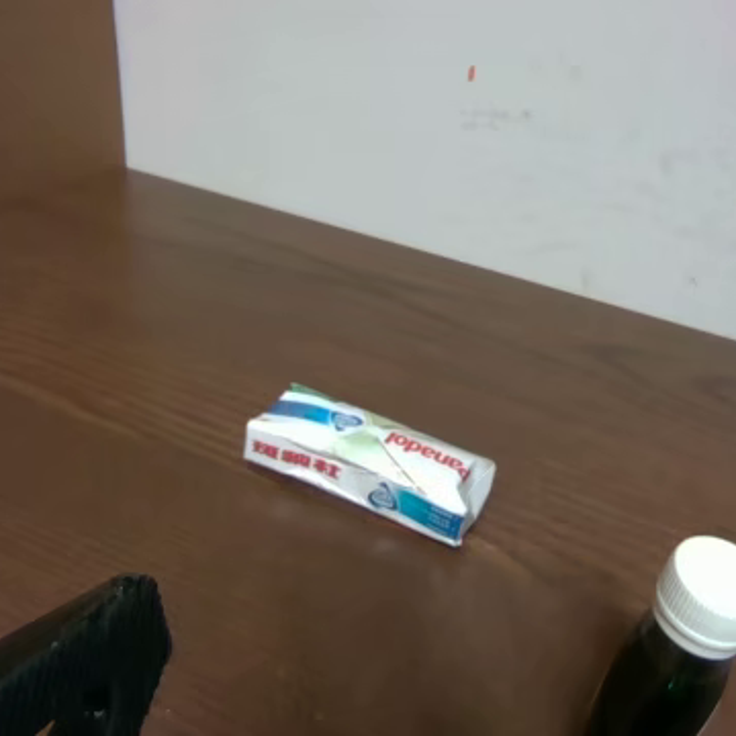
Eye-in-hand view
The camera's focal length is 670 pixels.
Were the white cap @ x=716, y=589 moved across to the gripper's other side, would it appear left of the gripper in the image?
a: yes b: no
a
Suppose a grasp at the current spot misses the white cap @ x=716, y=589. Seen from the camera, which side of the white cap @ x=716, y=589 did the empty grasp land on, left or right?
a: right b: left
b
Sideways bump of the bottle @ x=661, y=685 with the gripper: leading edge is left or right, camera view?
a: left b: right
b
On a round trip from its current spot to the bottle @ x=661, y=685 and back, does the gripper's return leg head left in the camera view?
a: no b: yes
b
